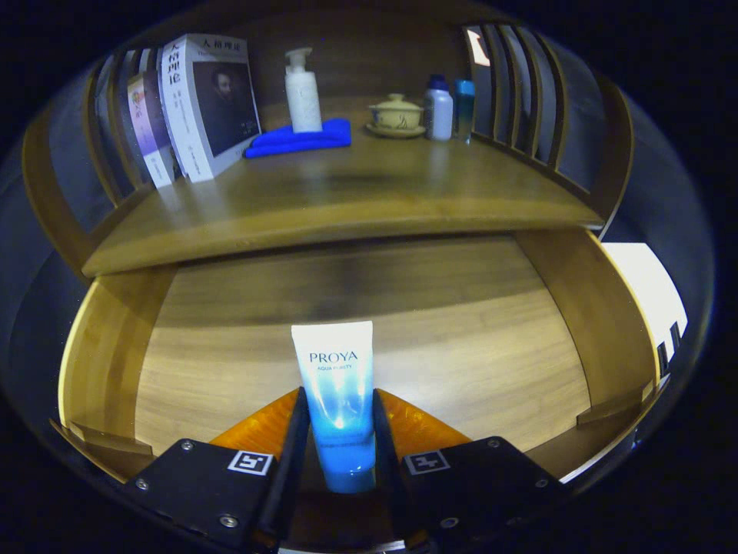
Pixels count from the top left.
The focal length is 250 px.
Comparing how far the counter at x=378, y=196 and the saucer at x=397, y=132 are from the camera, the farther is the saucer.
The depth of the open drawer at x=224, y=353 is 20.3 centimeters.
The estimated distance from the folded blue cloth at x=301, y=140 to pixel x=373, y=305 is 24.8 centimeters.
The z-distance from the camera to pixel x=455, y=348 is 21.2 centimeters.
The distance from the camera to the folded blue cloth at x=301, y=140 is 26.8 centimeters.
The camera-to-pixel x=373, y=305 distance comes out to 24.8 centimeters.
